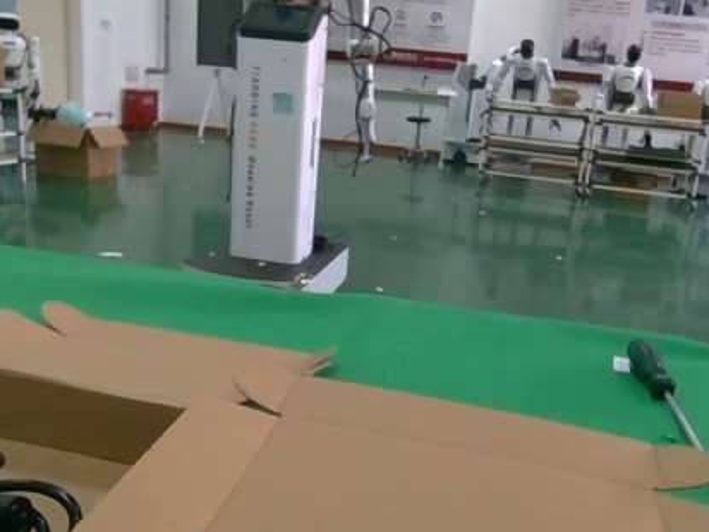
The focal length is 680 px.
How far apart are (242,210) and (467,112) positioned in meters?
4.175

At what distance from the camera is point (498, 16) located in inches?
249.46

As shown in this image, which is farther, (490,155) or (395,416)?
(490,155)

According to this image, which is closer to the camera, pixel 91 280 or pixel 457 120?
pixel 91 280

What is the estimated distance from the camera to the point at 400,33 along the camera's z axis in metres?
6.521

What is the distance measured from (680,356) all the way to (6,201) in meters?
4.518

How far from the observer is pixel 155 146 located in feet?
21.406

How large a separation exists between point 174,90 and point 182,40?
0.514 metres

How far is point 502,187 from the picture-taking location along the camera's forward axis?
5.813 metres

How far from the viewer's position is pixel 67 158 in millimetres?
5181

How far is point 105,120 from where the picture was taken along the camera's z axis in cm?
568.7

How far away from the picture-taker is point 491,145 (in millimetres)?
6113

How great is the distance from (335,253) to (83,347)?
2.276 meters

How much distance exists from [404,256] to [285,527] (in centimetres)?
353.7

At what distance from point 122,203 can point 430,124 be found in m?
3.222

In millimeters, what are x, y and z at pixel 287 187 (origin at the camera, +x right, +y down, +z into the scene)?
(-250, -294, 2558)

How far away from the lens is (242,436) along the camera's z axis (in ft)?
1.440

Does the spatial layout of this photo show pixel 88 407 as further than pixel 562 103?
No

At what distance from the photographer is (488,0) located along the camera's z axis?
20.754ft

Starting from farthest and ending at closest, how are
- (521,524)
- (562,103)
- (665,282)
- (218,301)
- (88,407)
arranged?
(562,103) → (665,282) → (218,301) → (88,407) → (521,524)

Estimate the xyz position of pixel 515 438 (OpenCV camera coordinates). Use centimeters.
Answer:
(12.0, 12.9, 49.4)

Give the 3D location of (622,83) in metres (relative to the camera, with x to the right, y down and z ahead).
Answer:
(2.369, -1.618, 5.847)

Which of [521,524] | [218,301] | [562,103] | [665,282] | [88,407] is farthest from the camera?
[562,103]
